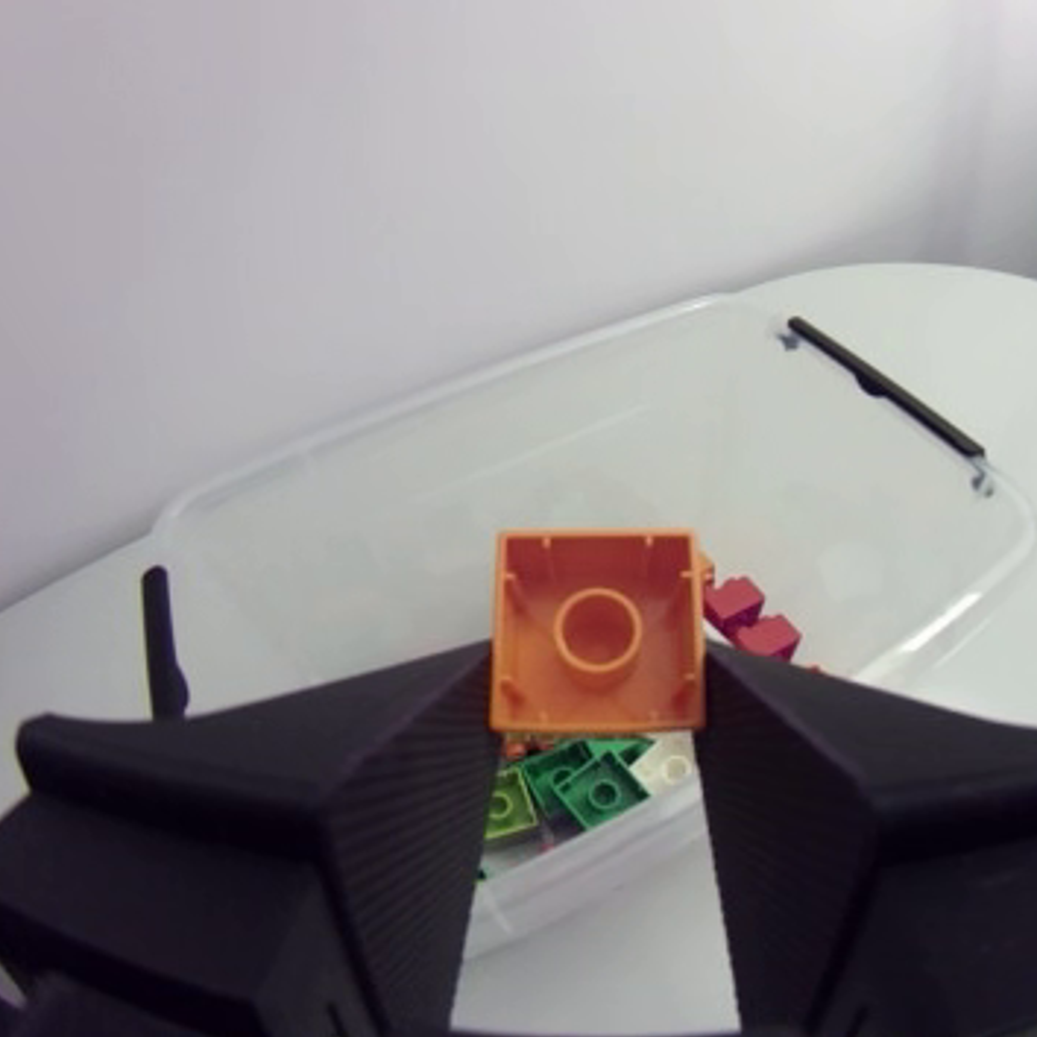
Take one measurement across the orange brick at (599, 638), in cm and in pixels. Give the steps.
Actual size ≈ 3.2 cm
Endpoints: (599, 531), (599, 736)
Apparent size = 736 − 531 = 205 px
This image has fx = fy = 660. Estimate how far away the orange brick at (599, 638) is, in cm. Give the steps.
Depth = focal length × actual size ÷ apparent size = 660 × 3.2 ÷ 205 = 10.3 cm
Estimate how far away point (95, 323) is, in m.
0.354
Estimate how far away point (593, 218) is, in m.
0.544
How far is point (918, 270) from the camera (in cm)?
70.8
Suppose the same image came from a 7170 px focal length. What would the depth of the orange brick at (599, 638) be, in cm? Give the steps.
Depth = focal length × actual size ÷ apparent size = 7170 × 3.2 ÷ 205 = 111.9 cm
